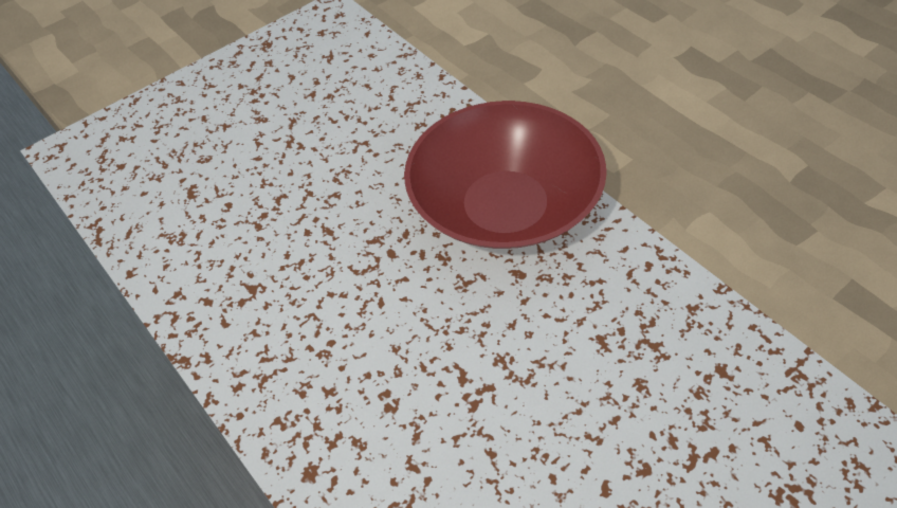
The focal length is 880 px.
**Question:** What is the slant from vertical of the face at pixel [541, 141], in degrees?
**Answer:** ~49 deg

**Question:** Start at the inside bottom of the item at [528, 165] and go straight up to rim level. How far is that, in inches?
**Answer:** ~1.3 inches

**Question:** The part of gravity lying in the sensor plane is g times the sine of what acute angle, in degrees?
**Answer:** ~39 deg

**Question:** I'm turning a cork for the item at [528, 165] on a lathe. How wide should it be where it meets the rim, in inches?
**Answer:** ~5.2 inches

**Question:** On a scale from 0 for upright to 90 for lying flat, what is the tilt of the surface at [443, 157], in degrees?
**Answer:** ~48 deg

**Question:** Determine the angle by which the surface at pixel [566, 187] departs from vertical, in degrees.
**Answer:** ~52 deg

